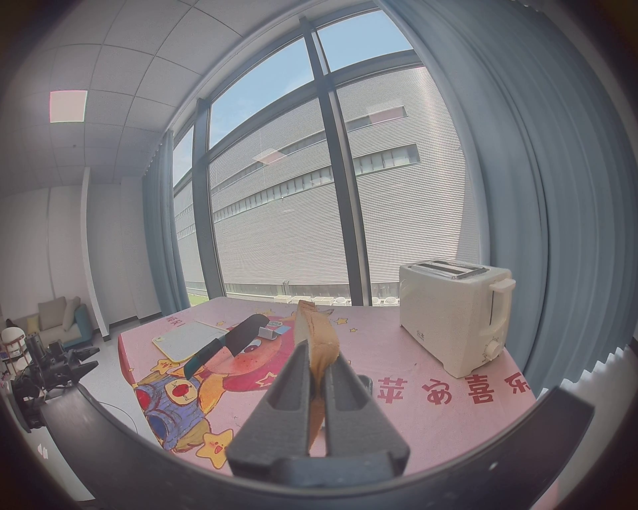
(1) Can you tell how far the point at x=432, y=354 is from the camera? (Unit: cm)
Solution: 23.6 centimetres
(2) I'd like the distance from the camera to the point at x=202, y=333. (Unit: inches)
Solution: 16.0 inches
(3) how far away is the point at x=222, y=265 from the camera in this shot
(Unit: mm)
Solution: 1438 millimetres
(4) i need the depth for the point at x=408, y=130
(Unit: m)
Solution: 0.602 metres
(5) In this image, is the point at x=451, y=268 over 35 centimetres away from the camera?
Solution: no
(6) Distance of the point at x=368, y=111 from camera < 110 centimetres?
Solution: yes
